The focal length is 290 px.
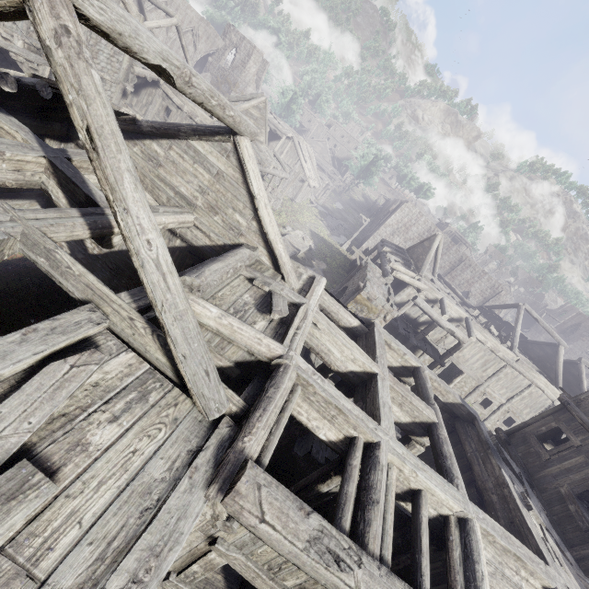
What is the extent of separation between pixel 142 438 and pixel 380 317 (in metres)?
12.8

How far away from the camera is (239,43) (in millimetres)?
38344

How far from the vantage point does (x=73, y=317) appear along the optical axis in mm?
3828

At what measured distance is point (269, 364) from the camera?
5285 millimetres

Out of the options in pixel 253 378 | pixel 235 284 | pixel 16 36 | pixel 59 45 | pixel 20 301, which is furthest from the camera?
pixel 16 36

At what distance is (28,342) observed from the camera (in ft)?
10.7

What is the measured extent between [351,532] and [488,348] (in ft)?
72.9

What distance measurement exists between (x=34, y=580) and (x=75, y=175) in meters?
6.60

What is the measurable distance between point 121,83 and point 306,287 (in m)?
17.9

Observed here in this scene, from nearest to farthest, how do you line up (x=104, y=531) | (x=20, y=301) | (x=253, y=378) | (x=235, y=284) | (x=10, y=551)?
(x=10, y=551)
(x=104, y=531)
(x=253, y=378)
(x=235, y=284)
(x=20, y=301)

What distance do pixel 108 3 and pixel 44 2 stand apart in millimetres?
856

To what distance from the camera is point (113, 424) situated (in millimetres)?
3320

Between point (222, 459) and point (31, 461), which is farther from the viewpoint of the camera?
point (222, 459)

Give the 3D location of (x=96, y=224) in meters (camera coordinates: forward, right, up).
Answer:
(5.49, -3.70, 1.31)

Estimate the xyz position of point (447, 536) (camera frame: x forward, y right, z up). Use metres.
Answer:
(5.23, 2.72, -4.29)

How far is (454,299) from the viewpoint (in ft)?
80.3

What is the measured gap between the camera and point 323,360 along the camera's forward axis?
24.1 feet

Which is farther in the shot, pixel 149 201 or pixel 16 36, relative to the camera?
pixel 16 36

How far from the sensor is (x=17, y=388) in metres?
3.02

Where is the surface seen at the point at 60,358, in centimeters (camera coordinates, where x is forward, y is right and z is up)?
(348, -277, -76)

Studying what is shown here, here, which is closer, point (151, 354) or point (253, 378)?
point (151, 354)

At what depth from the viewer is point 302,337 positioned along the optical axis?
5.95 meters

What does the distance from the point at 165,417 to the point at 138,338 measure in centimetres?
126
